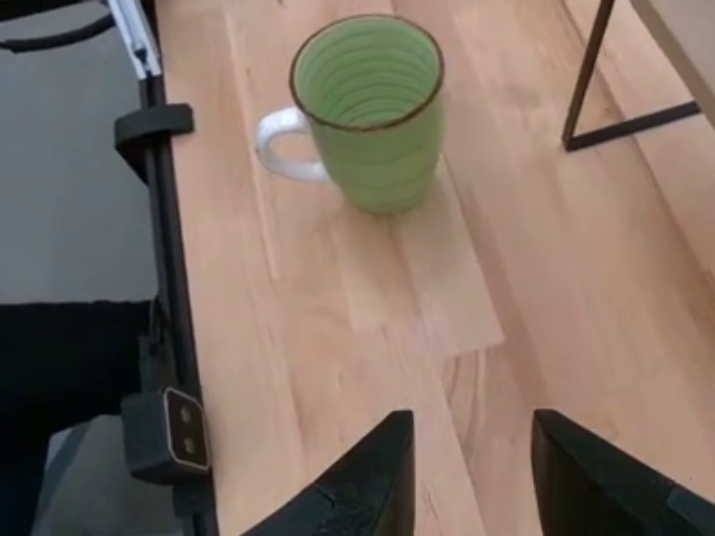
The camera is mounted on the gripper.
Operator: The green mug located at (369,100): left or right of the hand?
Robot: left
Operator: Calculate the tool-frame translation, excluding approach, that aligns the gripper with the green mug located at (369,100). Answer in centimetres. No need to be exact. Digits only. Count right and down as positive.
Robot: (-5, -6)
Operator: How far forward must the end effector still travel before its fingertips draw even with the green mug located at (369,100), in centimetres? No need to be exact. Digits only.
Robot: 31
